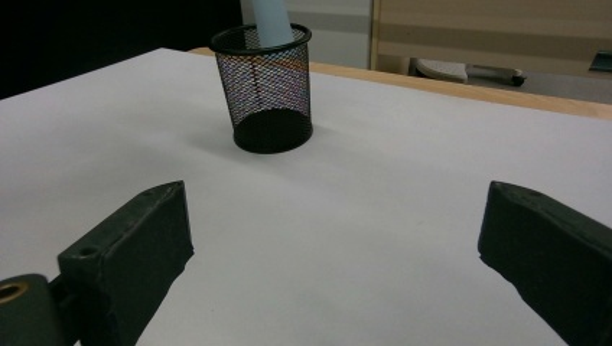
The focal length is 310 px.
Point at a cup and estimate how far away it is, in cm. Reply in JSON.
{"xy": [270, 92], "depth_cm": 26.6}
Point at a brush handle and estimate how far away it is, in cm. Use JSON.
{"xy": [267, 18], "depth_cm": 27.6}
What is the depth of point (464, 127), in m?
0.315
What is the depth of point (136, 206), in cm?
7.4
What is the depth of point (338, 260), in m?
0.196
